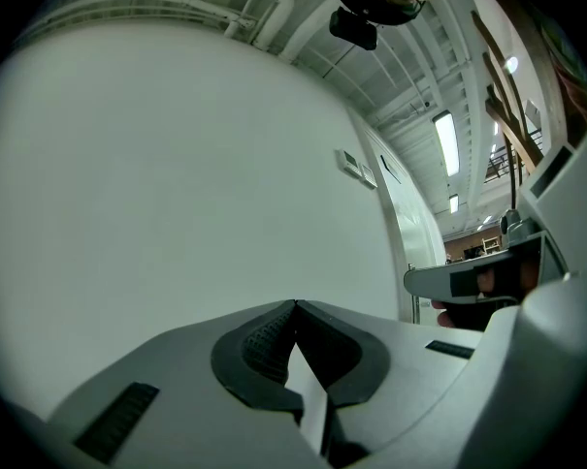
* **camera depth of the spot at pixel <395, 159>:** 44.9 inches.
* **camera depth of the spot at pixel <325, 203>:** 12.5 inches.
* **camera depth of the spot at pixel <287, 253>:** 9.0 inches.
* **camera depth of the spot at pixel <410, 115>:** 37.1 inches.
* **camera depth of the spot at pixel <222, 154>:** 8.2 inches.
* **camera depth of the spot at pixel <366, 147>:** 24.8 inches.
